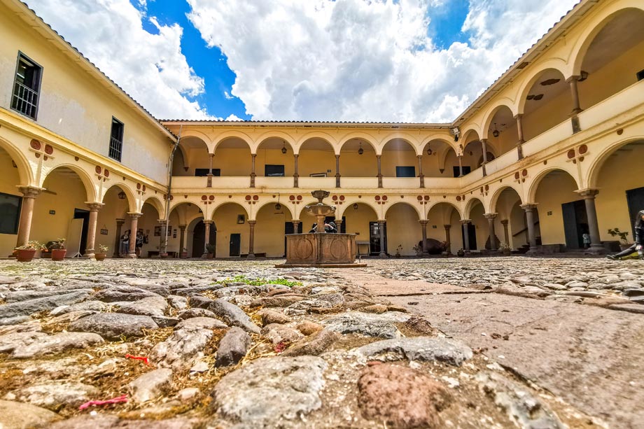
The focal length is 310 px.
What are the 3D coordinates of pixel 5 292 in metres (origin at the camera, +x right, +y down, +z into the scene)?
(-2.57, 0.64, 2.49)

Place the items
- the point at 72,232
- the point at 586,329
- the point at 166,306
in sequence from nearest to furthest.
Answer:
1. the point at 586,329
2. the point at 166,306
3. the point at 72,232

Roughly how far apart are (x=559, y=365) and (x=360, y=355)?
72cm

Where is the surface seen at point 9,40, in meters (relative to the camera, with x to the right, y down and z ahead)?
(-8.45, -4.72, 8.27)

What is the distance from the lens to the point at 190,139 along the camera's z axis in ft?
56.1

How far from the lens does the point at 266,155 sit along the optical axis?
61.3 ft

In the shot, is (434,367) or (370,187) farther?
(370,187)

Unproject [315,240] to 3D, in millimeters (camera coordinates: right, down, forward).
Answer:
(-184, 716, 8445)

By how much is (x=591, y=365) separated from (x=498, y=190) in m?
14.4

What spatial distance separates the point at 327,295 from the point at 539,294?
70.9 inches

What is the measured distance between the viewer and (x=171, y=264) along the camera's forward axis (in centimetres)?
881

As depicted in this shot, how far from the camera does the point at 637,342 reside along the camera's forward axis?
51.3 inches

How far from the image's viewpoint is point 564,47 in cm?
1013

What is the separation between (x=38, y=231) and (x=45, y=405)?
1488 centimetres

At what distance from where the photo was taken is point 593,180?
373 inches

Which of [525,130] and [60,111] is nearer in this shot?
[60,111]

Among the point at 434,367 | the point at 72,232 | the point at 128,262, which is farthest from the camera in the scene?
the point at 72,232

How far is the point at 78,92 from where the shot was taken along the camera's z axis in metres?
10.5

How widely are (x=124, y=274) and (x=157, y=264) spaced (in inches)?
199

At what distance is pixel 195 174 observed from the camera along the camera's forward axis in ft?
59.5

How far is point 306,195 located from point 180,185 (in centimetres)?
664

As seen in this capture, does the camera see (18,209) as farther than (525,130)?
No

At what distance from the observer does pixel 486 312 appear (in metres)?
1.98
